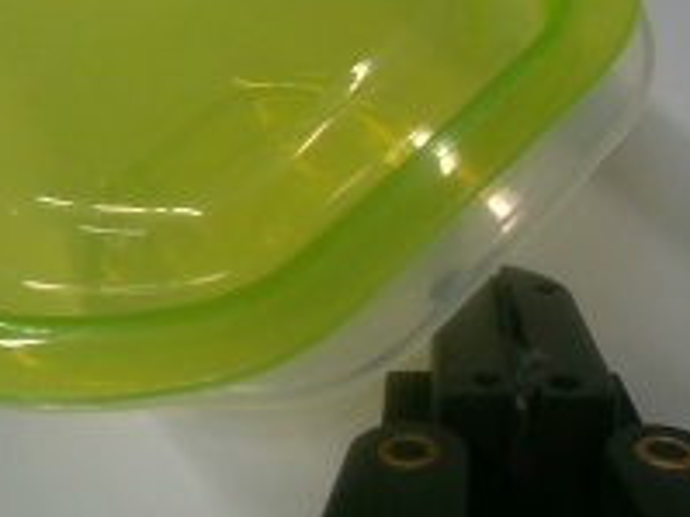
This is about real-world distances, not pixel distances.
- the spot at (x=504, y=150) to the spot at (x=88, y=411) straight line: 7.9 cm
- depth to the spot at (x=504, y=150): 12.8 cm
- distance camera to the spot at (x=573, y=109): 13.8 cm
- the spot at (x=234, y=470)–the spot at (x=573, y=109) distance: 8.7 cm
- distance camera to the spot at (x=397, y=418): 8.1 cm
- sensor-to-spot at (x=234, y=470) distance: 11.5 cm
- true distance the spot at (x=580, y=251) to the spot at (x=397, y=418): 6.3 cm
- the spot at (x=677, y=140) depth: 13.8 cm
